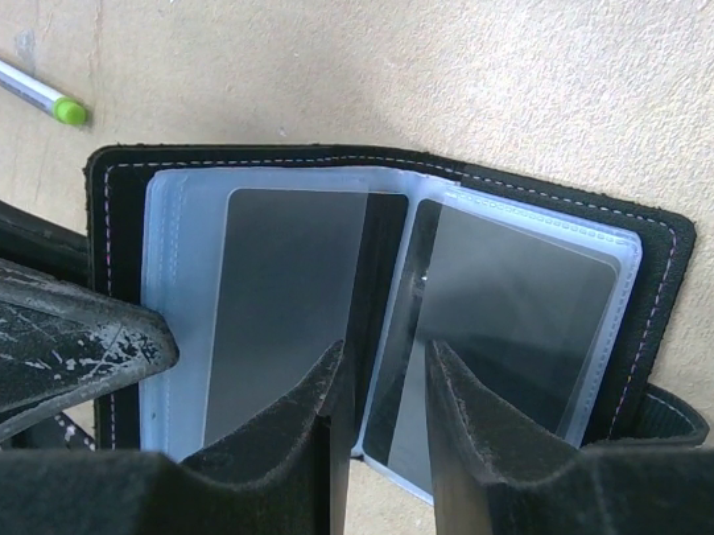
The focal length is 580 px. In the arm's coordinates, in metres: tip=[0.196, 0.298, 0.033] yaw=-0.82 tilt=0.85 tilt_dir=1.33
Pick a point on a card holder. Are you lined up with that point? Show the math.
Card holder: pixel (164, 189)
Spot straight below the gripper: (415, 337)
Offset right in the image ≈ -0.023 m
Offset up in the image ≈ 0.042 m
Image right, in the arm's axes = (cos(yaw), sin(yaw)) = (cos(-0.82), sin(-0.82)) = (0.682, -0.731)
Image up, in the arm's axes = (-sin(yaw), cos(yaw)) = (0.731, 0.682)
Move = offset right · image right + offset up · image up = -0.023 · (0.682, -0.731) + 0.042 · (0.731, 0.682) = (0.015, 0.045) m
New position = tip + move = (0.196, 0.298) + (0.015, 0.045) = (0.211, 0.343) m
Distance to move = √(0.015² + 0.045²) = 0.047 m
Lined up (within 0.02 m)? 0.047 ≥ 0.02, so no
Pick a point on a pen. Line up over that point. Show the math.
Pen: pixel (44, 97)
Spot straight below the gripper: (415, 337)
Offset right in the image ≈ -0.172 m
Offset up in the image ≈ 0.075 m
Image right, in the arm's axes = (cos(yaw), sin(yaw)) = (cos(-0.82), sin(-0.82)) = (0.682, -0.731)
Image up, in the arm's axes = (-sin(yaw), cos(yaw)) = (0.731, 0.682)
Move = offset right · image right + offset up · image up = -0.172 · (0.682, -0.731) + 0.075 · (0.731, 0.682) = (-0.062, 0.177) m
New position = tip + move = (0.196, 0.298) + (-0.062, 0.177) = (0.134, 0.475) m
Distance to move = √((-0.062)² + 0.177²) = 0.188 m
Already lined up (within 0.02 m)? 0.188 ≥ 0.02, so no
